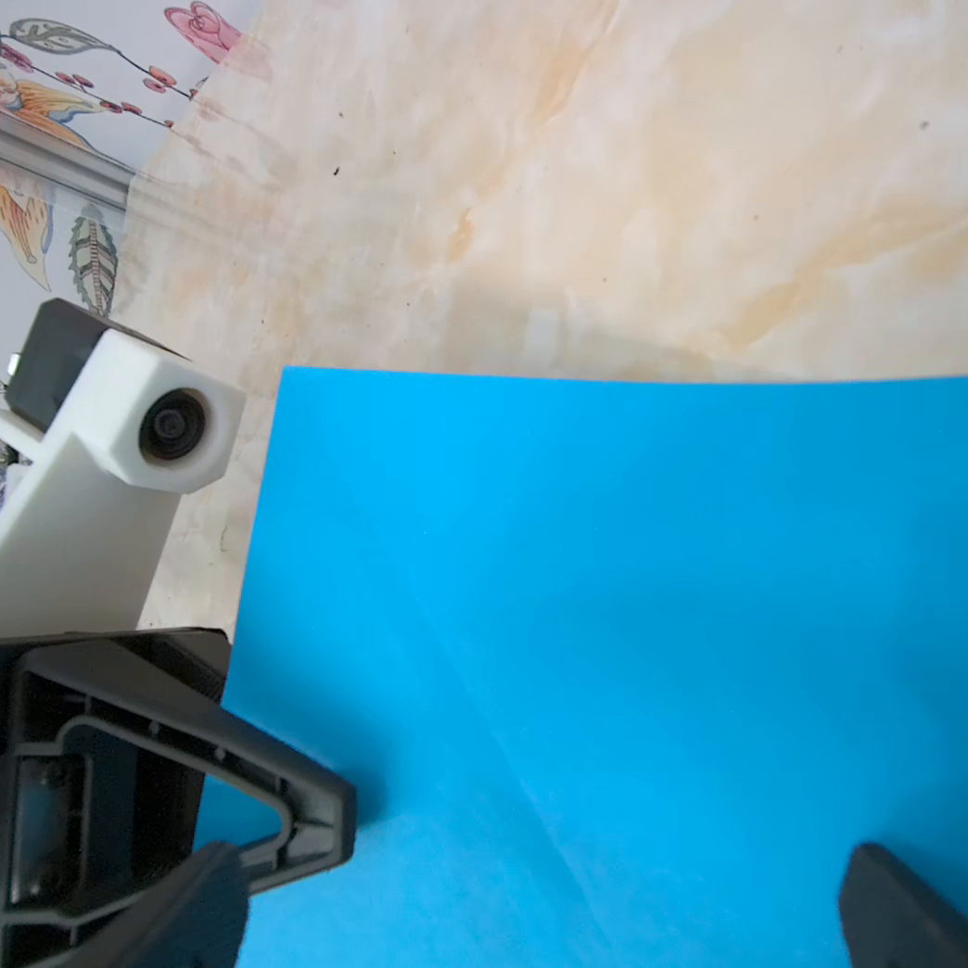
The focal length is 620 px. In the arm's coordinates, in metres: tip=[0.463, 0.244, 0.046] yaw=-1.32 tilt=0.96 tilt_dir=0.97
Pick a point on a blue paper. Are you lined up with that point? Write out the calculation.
Blue paper: at (666, 639)
Spot straight below the gripper: (629, 867)
Error right in the image ≈ 0.007 m
Error up in the image ≈ 0.038 m
Image right, in the arm's axes = (cos(yaw), sin(yaw)) = (cos(-1.32), sin(-1.32)) = (0.248, -0.969)
Image up, in the arm's axes = (-sin(yaw), cos(yaw)) = (0.969, 0.248)
Move = error right × image right + error up × image up = 0.007 × (0.248, -0.969) + 0.038 × (0.969, 0.248) = (0.039, 0.003) m
New position = tip + move = (0.463, 0.244) + (0.039, 0.003) = (0.502, 0.247) m
Distance to move = √(0.039² + 0.003²) = 0.039 m
Lined up (within 0.02 m)? 0.039 ≥ 0.02, so no
